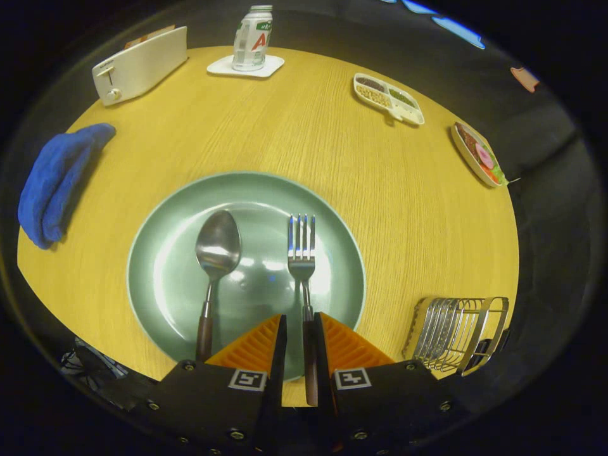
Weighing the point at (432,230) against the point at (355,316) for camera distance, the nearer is the point at (355,316).
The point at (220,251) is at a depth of 15.4 centimeters.
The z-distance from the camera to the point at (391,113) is 27.7 centimeters.
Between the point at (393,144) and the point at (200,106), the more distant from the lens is the point at (393,144).
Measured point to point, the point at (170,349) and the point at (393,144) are 39.2 centimeters apart.
